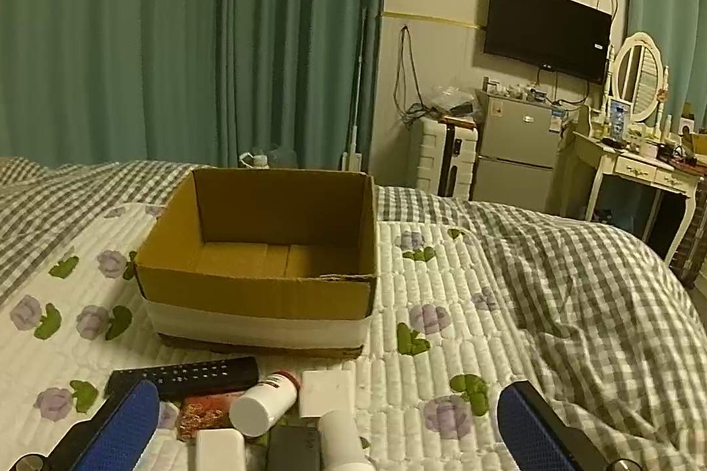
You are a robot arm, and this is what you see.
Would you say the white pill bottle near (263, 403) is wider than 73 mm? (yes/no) no
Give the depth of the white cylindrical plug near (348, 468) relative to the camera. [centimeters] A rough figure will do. 26 cm from the camera.
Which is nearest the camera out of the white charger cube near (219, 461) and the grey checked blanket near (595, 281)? The white charger cube is in front.
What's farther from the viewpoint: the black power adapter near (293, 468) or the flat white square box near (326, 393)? The flat white square box, it's more distant.
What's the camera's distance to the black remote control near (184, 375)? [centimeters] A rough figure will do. 36 cm, roughly.
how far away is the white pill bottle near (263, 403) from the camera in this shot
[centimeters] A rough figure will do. That's 30 cm.
